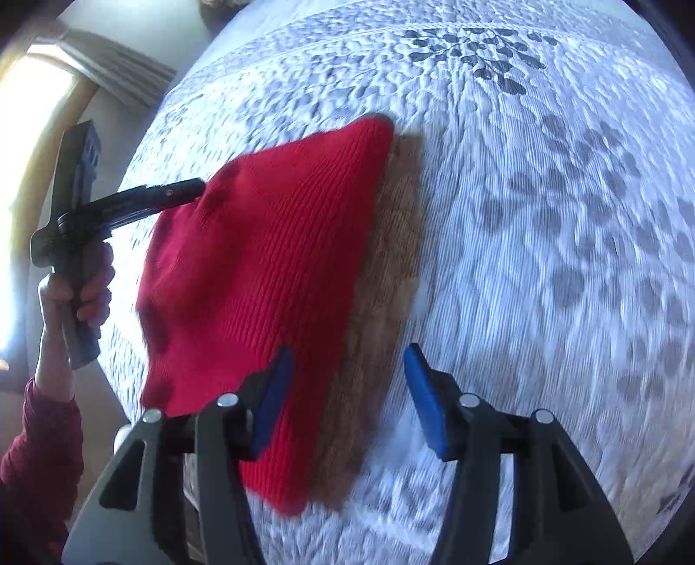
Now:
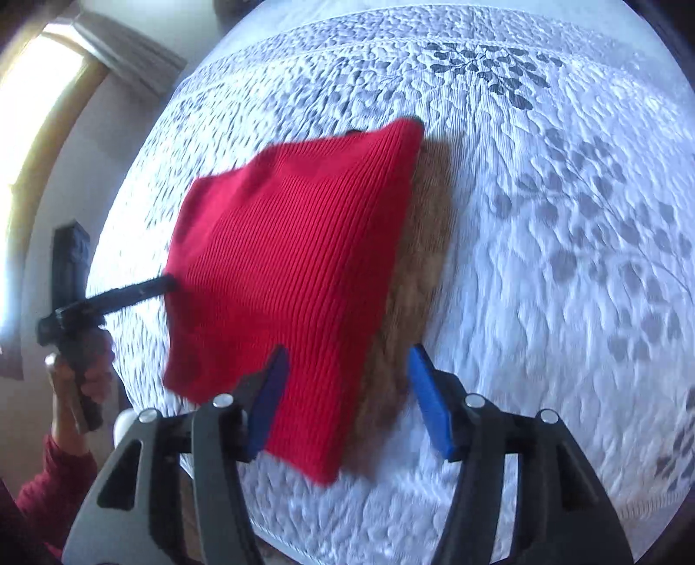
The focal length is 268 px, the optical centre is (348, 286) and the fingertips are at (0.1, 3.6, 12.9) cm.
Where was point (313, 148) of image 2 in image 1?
[279, 157]
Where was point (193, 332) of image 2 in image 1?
[166, 357]
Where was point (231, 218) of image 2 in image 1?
[199, 235]
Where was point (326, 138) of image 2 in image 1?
[292, 145]
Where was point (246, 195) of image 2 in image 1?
[213, 211]
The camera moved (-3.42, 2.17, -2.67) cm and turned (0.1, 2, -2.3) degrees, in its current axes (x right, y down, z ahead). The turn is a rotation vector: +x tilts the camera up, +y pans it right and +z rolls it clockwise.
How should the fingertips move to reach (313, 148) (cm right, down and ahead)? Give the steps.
Same point in image 1: (279, 157)
Lens distortion: too large to triangulate
Depth ≈ 24.0 cm
Right of the camera ≈ -3.5 cm
Down from the camera ≈ -13.7 cm
Offset = (right, down, depth) − fingertips = (-3.5, -13.7, 24.0) − (0.1, 3.6, 12.9) = (-3.6, -17.3, 11.1) cm
Would the fingertips close on that exact spot? no
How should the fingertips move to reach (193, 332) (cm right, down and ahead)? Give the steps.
Same point in image 1: (166, 357)
Lens distortion: too large to triangulate
Depth ≈ 23.1 cm
Right of the camera ≈ -15.5 cm
Down from the camera ≈ 4.6 cm
Offset = (right, down, depth) − fingertips = (-15.5, 4.6, 23.1) − (0.1, 3.6, 12.9) = (-15.6, 1.0, 10.2) cm
Would the fingertips close on that exact spot? no
